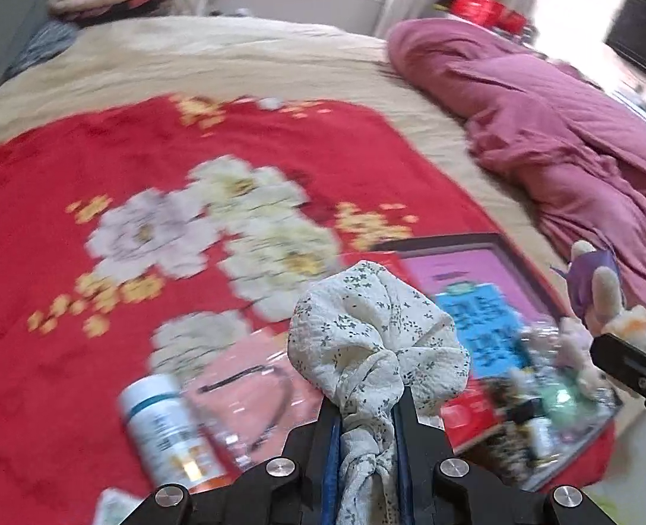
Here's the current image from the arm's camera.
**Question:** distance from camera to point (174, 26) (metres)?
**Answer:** Approx. 1.156 m.

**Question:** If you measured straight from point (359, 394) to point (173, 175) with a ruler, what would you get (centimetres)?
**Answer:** Approx. 45.6 cm.

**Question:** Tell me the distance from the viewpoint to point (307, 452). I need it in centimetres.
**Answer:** Approx. 8.3 cm.

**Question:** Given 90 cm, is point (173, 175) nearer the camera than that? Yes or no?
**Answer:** Yes.

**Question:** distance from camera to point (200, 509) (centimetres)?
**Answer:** Approx. 6.4 cm.

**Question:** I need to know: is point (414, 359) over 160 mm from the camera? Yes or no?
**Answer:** No.

